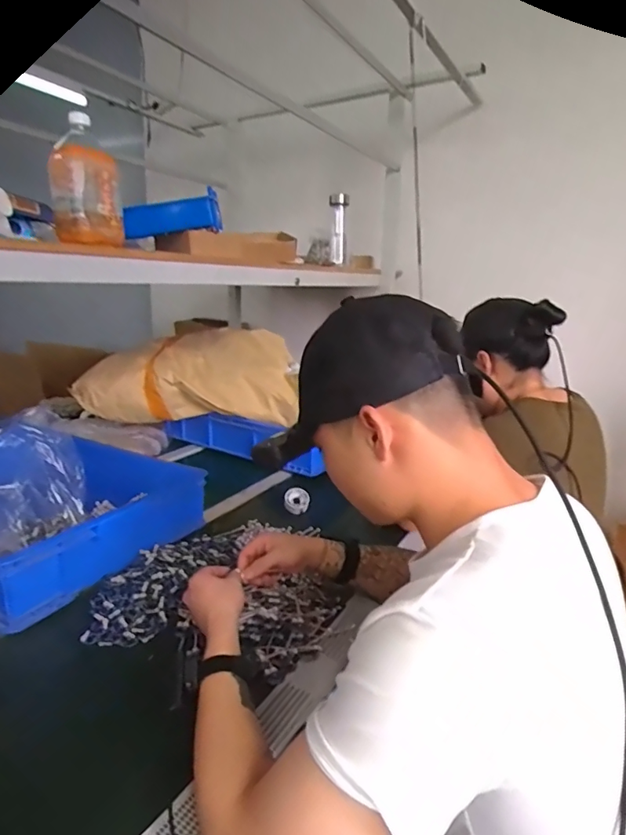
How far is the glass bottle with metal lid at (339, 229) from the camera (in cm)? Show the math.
Edges: (339, 193), (339, 265)
Physical size ≈ 22.3 cm
Size in pixels = 265 − 193 = 72 px
Focal length ≈ 490 px
Distance from the camera = focal length × physical size ÷ size in pixels = 490 × 22.3 ÷ 72 = 151.8 cm
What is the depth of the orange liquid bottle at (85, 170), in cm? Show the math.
Edges: (77, 110), (90, 245)
Physical size ≈ 21.4 cm
Size in pixels = √((90 − 77)² + (245 − 110)²) = 136 px
Distance from the camera = focal length × physical size ÷ size in pixels = 490 × 21.4 ÷ 136 = 77.1 cm
